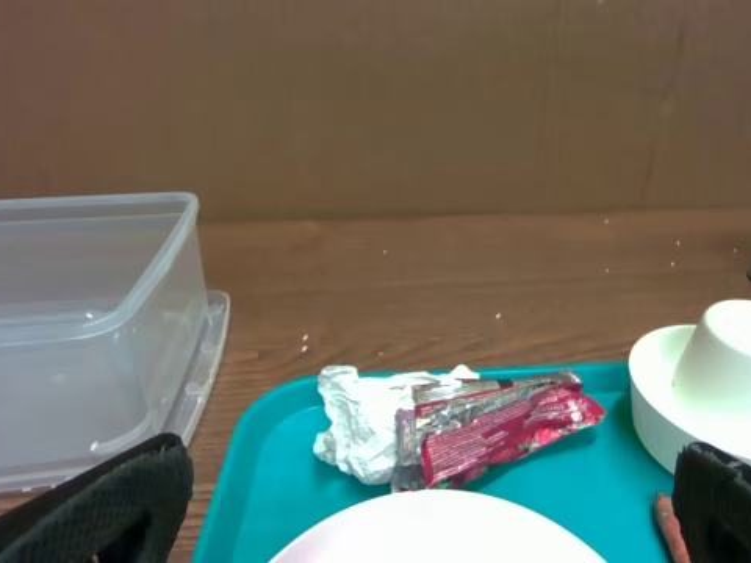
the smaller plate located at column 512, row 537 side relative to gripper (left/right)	Right.
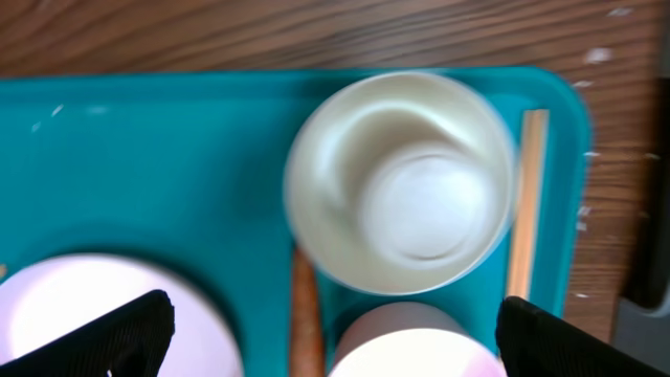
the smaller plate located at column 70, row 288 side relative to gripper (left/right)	Left.
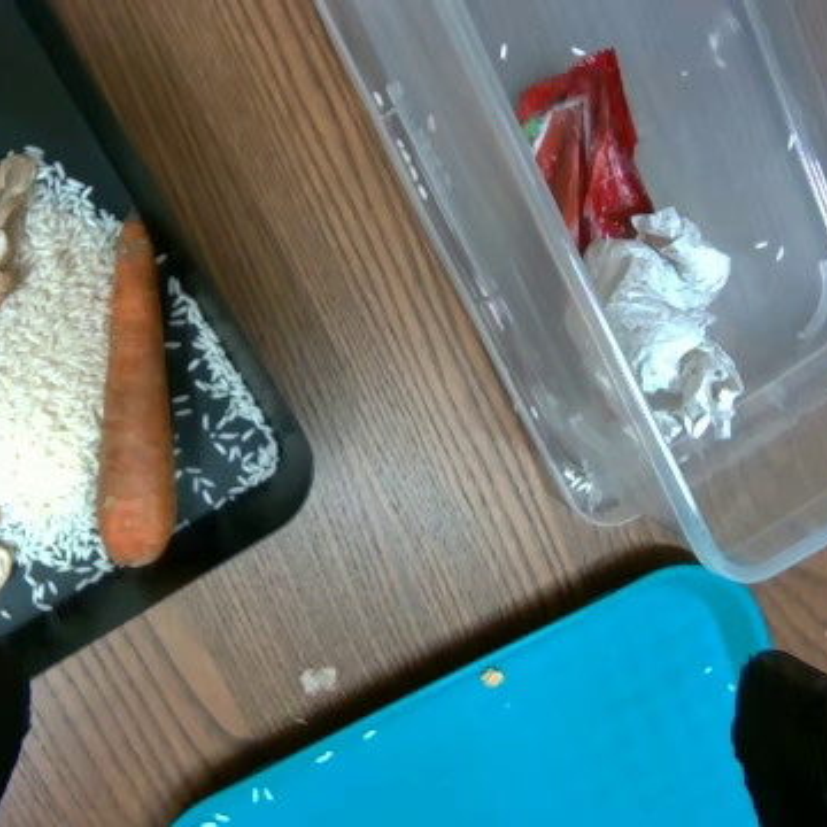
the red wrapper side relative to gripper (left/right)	Right.
